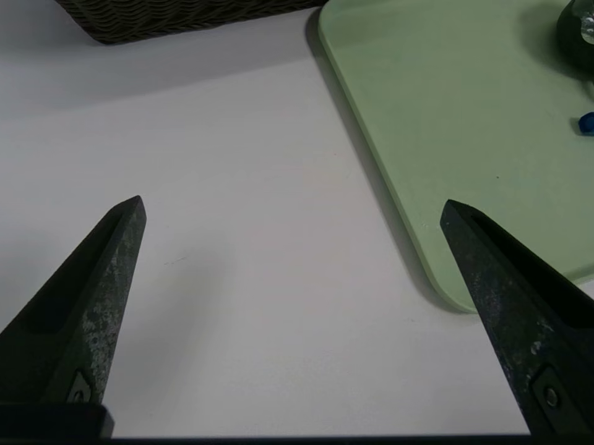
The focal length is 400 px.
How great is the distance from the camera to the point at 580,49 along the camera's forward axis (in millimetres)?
331

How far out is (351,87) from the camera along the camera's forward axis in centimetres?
31.2

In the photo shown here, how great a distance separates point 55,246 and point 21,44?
168 mm

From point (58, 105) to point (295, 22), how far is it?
0.197 metres

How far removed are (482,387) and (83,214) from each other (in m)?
0.273

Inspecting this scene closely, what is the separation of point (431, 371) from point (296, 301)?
92 millimetres

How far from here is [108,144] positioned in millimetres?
268

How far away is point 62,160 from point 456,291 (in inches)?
10.92

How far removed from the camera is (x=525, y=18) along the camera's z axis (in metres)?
0.366

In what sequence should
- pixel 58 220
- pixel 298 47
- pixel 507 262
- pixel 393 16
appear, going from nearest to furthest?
pixel 507 262
pixel 58 220
pixel 298 47
pixel 393 16

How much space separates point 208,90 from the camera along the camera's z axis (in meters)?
0.296

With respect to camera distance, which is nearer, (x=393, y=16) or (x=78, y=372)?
(x=78, y=372)

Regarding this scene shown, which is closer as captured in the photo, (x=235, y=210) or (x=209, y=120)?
(x=235, y=210)

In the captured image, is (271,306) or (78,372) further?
(271,306)

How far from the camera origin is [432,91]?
1.061ft

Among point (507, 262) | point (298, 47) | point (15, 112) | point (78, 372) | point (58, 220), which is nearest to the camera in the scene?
point (78, 372)

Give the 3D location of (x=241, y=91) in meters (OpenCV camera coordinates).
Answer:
(-0.043, -0.099, 0.300)

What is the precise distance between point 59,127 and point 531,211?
0.341 m

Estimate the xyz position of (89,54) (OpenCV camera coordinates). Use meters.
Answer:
(-0.159, -0.129, 0.291)

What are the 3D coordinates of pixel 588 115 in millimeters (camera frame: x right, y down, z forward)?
(222, -81, 323)

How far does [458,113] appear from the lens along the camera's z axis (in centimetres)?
32.0

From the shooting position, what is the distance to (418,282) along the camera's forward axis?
0.269 meters

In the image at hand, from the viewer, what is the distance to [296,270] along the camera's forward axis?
258 mm
